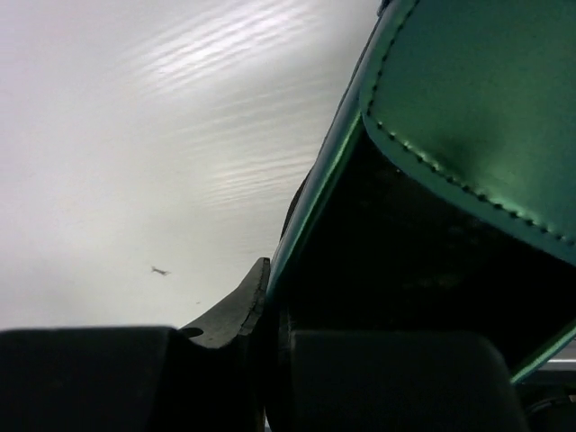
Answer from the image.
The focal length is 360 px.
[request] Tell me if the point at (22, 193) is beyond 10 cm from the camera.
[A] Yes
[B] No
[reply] A
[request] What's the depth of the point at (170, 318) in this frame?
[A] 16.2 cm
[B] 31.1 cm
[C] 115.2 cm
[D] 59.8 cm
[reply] B
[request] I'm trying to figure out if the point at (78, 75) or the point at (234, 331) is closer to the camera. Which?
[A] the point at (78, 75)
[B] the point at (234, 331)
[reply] B
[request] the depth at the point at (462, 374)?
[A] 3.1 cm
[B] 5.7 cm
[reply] A
